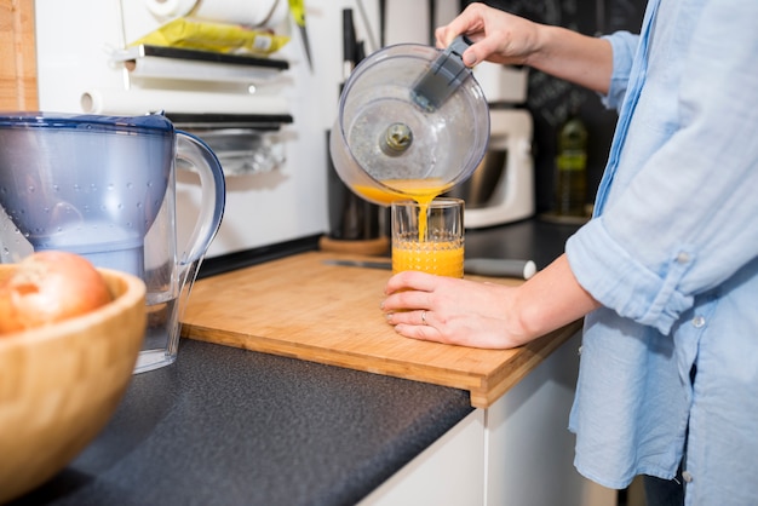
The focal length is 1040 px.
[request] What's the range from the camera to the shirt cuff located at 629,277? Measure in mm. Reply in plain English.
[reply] In this image, the depth of the shirt cuff located at 629,277 is roughly 1043 millimeters.
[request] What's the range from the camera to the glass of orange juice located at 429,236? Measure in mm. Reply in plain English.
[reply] In this image, the depth of the glass of orange juice located at 429,236 is roughly 1265 millimeters.
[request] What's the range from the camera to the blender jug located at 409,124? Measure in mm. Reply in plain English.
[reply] In this image, the depth of the blender jug located at 409,124 is roughly 1303 millimeters.
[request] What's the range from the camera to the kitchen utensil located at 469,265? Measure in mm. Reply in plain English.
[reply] In this image, the depth of the kitchen utensil located at 469,265 is roughly 1442 millimeters.
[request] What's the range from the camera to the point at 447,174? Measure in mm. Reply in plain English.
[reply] In this image, the depth of the point at 447,174 is roughly 1305 millimeters.
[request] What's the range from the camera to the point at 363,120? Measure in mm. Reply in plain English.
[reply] In this image, the depth of the point at 363,120 is roughly 1292 millimeters.
